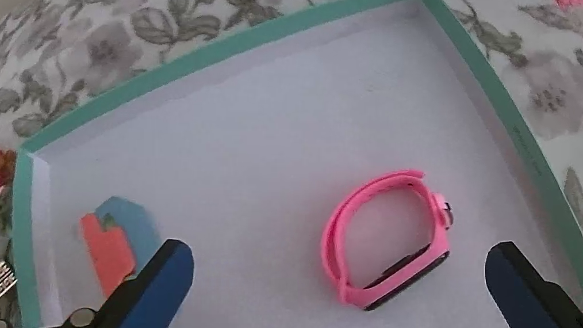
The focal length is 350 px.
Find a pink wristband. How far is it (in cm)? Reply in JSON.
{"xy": [417, 264], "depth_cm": 13.4}
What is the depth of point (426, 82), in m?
0.191
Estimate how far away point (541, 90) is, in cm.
18.6
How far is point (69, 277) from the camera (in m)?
0.159
